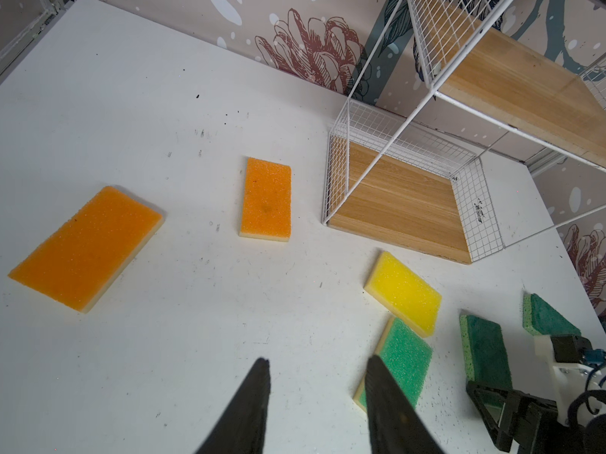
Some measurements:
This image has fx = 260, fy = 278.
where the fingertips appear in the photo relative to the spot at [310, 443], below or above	above
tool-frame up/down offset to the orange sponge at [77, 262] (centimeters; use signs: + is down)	6.1
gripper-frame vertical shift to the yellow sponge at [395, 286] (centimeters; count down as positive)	16.6
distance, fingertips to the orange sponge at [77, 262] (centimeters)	28.8
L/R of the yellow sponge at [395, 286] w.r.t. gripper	right
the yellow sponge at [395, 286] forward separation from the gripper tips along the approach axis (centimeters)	24.1
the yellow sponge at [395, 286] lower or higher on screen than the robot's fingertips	higher
